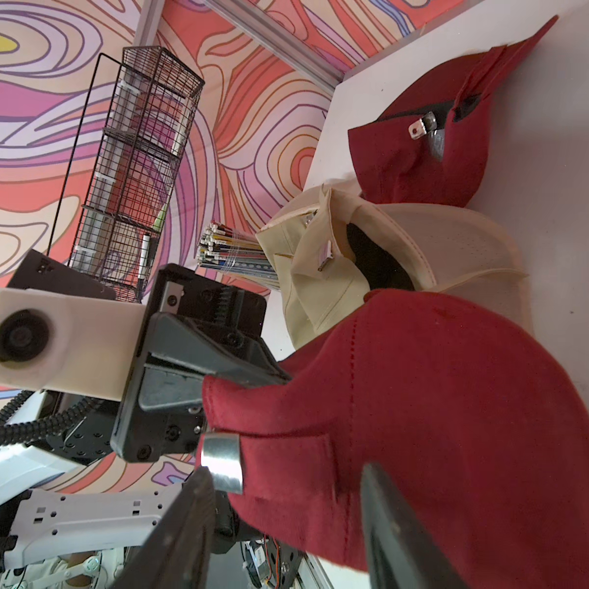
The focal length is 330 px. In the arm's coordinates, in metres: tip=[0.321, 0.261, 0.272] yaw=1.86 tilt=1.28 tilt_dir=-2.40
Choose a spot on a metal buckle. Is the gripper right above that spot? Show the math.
Metal buckle: pixel (223, 459)
Going straight down, the gripper lands at: (324, 484)
Offset right in the image ≈ -0.028 m
Offset up in the image ≈ 0.007 m
Image right, in the arm's axes = (cos(yaw), sin(yaw)) = (cos(1.86), sin(1.86)) = (-0.285, 0.958)
Image up, in the arm's axes = (-sin(yaw), cos(yaw)) = (-0.958, -0.285)
Move = offset right × image right + offset up × image up = -0.028 × (-0.285, 0.958) + 0.007 × (-0.958, -0.285) = (0.001, -0.029) m
Target = tip + move = (0.321, 0.261) + (0.001, -0.029) = (0.322, 0.232) m
Length of the move = √(0.001² + (-0.029)²) = 0.029 m
Lined up (within 0.02 m)? 0.029 ≥ 0.02, so no
